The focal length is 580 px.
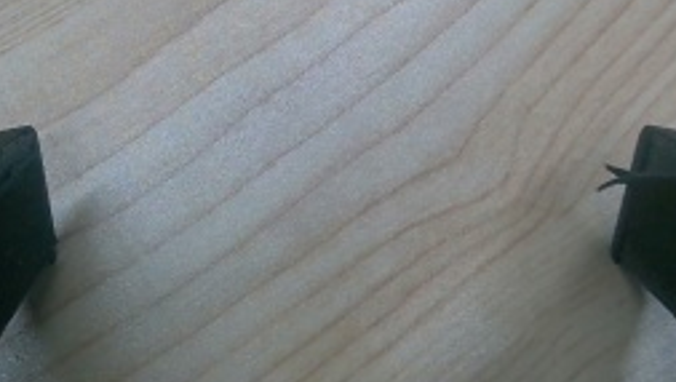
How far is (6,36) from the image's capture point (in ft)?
0.351

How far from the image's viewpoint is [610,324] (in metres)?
0.102

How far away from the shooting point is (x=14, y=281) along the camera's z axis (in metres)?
0.075

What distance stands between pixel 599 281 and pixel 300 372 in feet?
0.174

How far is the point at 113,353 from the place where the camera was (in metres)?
0.092

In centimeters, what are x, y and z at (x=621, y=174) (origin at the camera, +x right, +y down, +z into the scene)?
(5.0, -0.3, 10.8)

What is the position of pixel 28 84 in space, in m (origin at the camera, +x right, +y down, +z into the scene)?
(-0.059, -0.020, 0.104)

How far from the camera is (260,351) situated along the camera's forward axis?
0.308 feet

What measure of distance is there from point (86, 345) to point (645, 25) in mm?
121

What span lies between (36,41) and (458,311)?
3.67 inches

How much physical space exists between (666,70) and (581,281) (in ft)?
0.155

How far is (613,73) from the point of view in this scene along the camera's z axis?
0.380 feet

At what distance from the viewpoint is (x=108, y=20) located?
11.0cm

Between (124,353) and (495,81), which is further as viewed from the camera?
(495,81)

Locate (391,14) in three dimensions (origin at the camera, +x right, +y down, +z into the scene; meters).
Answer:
(0.011, -0.036, 0.116)

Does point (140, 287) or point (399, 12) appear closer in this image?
point (140, 287)

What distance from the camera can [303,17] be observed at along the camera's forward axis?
11.4 cm

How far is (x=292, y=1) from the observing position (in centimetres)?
11.5

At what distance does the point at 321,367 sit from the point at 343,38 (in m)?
0.061

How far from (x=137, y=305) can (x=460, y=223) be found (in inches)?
2.25

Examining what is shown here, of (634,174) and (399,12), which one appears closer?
(634,174)
